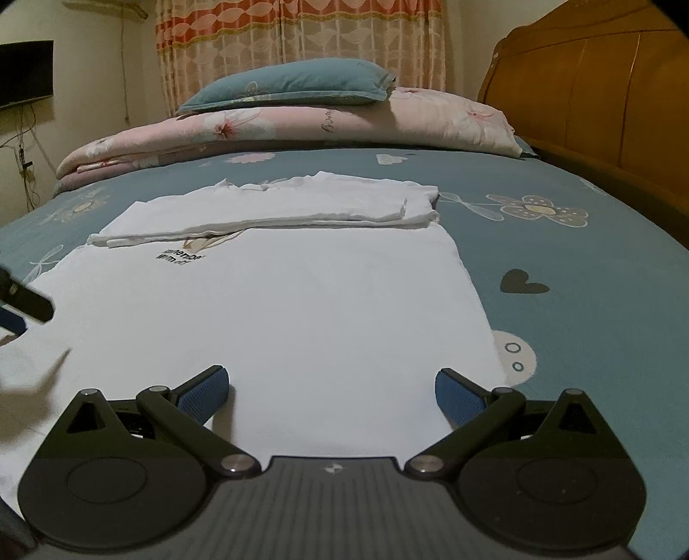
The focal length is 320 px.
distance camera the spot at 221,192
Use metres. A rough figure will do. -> 0.47
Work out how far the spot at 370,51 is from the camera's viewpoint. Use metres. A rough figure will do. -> 1.86
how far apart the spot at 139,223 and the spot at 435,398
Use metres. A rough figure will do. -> 0.41
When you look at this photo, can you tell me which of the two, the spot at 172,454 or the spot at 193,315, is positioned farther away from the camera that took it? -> spot at 193,315
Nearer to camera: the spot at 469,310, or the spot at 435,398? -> spot at 435,398
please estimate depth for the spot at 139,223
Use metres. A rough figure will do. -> 0.37
